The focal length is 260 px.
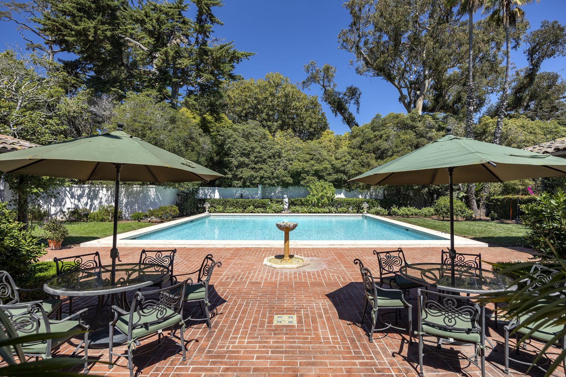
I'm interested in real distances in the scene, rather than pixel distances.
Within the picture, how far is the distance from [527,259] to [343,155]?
52.9 ft

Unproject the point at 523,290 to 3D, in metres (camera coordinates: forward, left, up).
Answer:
(1.11, -1.00, -0.43)

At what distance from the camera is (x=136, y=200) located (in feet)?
58.8

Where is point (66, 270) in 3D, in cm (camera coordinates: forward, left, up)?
(473, 386, -146)

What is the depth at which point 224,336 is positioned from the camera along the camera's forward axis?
3725mm

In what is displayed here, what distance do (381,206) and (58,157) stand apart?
21430 millimetres

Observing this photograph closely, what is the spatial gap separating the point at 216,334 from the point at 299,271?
313 centimetres

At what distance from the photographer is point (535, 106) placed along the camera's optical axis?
28.7 m

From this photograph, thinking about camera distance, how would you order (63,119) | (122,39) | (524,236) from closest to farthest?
(524,236)
(63,119)
(122,39)

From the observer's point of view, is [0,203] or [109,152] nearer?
[109,152]

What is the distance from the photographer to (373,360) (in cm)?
321

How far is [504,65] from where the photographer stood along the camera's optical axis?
27.0 metres

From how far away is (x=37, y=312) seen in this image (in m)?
3.38

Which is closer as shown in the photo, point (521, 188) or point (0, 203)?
point (0, 203)

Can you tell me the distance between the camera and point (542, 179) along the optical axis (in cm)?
976

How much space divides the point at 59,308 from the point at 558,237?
8.66 meters

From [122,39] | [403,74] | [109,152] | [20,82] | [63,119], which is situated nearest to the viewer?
[109,152]

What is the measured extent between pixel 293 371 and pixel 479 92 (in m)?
33.3

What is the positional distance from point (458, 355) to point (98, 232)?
1324cm

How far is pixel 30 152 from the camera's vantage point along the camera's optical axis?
3.04 meters

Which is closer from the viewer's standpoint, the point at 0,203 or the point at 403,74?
the point at 0,203

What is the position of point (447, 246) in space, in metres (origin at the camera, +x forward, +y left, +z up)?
(9.19, -5.72, -2.01)

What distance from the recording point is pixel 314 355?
3.29 meters
